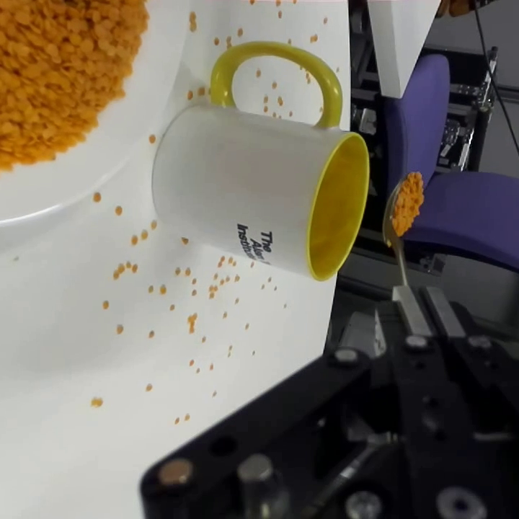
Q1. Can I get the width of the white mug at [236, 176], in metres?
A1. 0.115 m, roughly.

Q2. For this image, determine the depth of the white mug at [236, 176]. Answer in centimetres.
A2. Around 24.4 cm.

